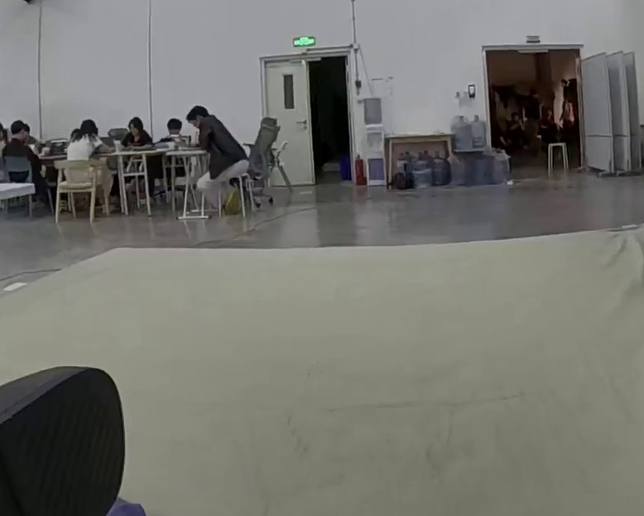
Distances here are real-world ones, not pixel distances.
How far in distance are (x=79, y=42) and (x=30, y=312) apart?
26.301 feet

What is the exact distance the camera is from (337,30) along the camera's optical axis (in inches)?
256.51

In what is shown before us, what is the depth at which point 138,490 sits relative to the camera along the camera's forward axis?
0.468 metres

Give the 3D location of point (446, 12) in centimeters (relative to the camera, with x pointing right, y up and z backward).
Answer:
(185.5, 366.8, -622.9)

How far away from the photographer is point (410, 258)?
51.13 inches

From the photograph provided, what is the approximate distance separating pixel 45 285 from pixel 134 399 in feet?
2.334

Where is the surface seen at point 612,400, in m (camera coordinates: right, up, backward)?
(0.359, -0.205, -0.523)

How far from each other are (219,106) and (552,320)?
702.1cm

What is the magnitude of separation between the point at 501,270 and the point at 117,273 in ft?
3.404

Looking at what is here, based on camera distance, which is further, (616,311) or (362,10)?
(362,10)

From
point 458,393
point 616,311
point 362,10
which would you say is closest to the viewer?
point 458,393

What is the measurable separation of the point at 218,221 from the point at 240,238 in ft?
2.906

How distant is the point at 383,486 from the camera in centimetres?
46.6

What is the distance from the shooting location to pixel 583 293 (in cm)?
87.5

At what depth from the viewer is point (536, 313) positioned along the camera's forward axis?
0.833 m

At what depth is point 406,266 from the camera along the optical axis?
4.053 feet

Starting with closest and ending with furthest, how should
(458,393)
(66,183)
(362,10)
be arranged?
(458,393) → (66,183) → (362,10)

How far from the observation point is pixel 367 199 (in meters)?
5.901

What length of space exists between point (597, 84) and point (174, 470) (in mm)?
7160

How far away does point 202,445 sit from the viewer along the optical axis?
55.4cm

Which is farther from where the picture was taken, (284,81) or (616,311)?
(284,81)

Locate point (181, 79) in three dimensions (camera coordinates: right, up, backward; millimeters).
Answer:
(-2319, 2737, -7005)

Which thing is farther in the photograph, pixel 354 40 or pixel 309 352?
pixel 354 40
